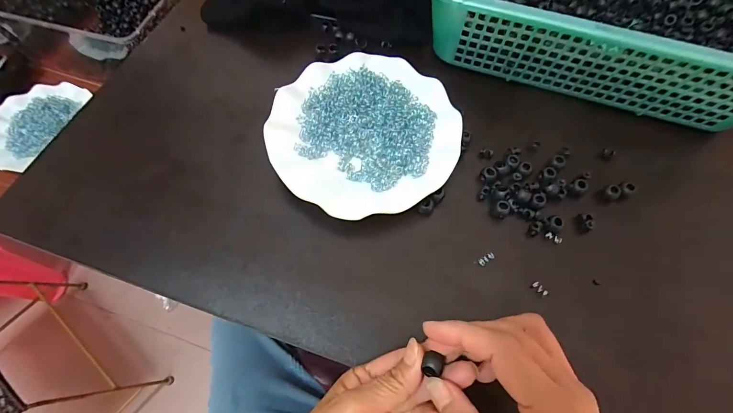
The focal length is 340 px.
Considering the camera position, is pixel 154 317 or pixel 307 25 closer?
pixel 307 25

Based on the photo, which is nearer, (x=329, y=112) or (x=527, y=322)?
(x=527, y=322)

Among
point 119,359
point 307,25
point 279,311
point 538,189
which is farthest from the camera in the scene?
point 119,359

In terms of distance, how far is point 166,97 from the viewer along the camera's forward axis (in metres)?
0.368

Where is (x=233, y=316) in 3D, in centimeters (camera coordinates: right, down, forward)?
(-10.8, 8.9, 27.8)

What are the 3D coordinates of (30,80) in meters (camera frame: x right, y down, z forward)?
(-0.627, -0.234, 0.636)

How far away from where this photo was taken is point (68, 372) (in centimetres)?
86.0

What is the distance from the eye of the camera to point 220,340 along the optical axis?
47.4cm

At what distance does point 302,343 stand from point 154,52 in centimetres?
36.8

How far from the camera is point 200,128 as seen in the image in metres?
0.358

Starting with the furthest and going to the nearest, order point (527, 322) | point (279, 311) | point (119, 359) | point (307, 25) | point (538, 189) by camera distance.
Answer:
1. point (119, 359)
2. point (307, 25)
3. point (538, 189)
4. point (279, 311)
5. point (527, 322)

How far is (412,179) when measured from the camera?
12.48 inches

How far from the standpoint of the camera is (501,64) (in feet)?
1.193

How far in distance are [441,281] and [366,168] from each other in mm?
126

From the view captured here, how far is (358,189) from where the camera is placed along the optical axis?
31.5cm

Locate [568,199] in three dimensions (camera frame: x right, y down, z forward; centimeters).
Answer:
(19.4, -0.7, 32.8)

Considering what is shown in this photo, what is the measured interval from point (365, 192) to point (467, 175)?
0.108m

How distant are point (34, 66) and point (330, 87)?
26.34 inches

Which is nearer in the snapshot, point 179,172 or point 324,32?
point 179,172

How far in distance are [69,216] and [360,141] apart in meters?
0.275

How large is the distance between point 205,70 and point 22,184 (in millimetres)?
205

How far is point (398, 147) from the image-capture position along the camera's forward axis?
0.332 m

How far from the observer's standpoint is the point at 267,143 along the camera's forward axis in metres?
0.322
